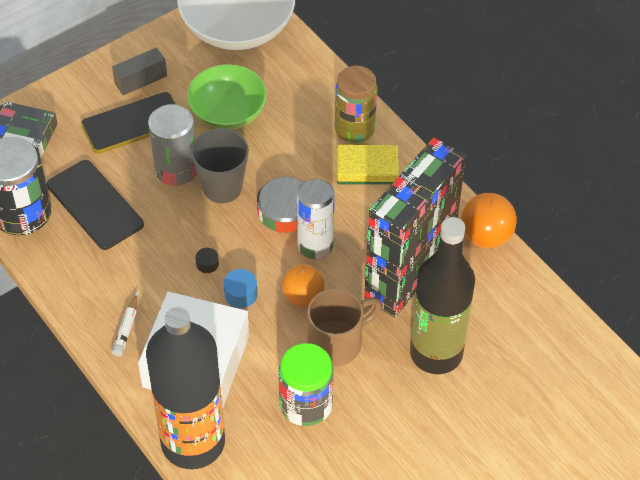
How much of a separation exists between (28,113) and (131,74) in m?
0.172

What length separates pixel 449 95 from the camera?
3.300 meters

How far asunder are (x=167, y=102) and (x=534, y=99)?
3.720 feet

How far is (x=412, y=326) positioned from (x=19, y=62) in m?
0.889

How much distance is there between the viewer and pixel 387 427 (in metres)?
2.088

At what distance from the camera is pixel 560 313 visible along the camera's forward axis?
86.51 inches

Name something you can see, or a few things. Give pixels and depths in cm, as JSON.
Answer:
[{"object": "marker", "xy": [125, 327], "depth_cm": 216.0}, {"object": "can", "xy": [315, 218], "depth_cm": 216.1}]

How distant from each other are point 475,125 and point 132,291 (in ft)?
4.077

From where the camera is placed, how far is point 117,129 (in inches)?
93.65

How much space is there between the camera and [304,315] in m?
2.192

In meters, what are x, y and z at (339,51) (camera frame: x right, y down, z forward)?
(0.043, -0.417, 3.372)

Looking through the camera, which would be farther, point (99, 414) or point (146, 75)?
point (99, 414)

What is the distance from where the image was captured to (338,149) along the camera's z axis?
233.8cm

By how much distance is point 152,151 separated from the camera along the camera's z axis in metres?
2.288

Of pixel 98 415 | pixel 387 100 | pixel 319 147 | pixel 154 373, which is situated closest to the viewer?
pixel 154 373

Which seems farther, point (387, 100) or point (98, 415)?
point (387, 100)

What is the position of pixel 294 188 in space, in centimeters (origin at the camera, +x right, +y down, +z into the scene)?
(-3.8, -7.7, 228.1)

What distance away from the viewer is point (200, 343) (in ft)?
6.083
